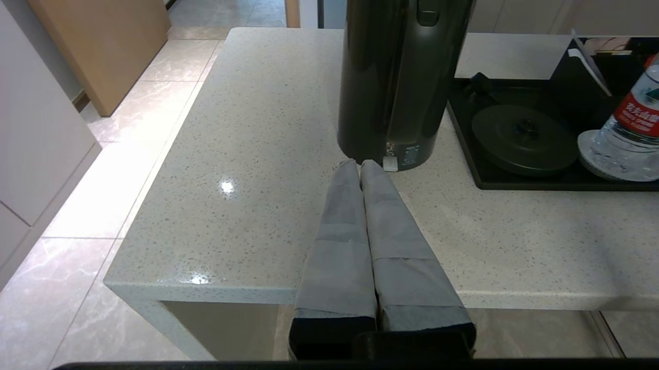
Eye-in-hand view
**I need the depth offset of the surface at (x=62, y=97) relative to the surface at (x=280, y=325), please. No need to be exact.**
Approximately 1 foot

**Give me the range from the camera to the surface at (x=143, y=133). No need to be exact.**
Approximately 6 feet

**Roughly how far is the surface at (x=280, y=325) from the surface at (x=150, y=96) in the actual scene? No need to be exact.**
Approximately 5 feet

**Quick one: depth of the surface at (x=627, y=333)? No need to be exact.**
Approximately 3 feet

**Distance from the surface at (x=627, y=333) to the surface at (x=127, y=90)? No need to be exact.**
Approximately 8 feet

